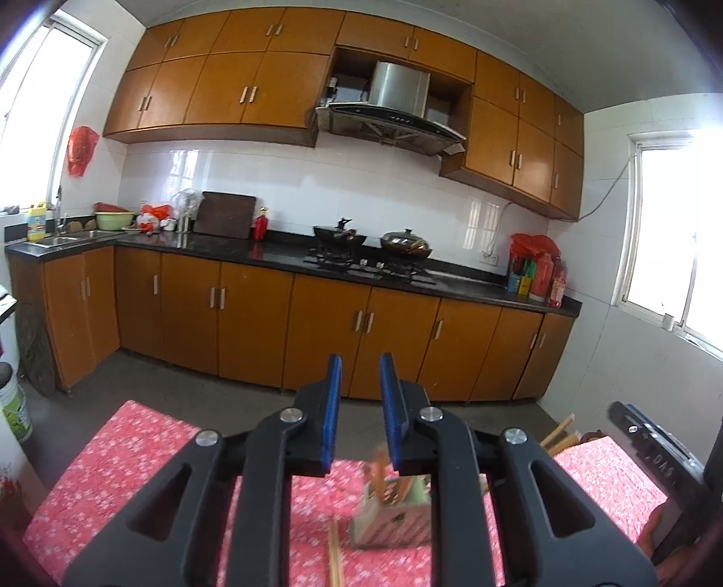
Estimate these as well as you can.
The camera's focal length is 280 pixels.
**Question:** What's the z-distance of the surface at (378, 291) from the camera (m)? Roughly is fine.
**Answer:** About 1.4 meters.

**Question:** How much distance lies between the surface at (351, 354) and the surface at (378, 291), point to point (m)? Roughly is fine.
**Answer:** About 0.4 meters.

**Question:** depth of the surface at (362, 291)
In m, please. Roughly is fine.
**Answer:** About 1.4 meters.

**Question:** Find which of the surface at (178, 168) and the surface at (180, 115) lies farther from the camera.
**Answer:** The surface at (178, 168).

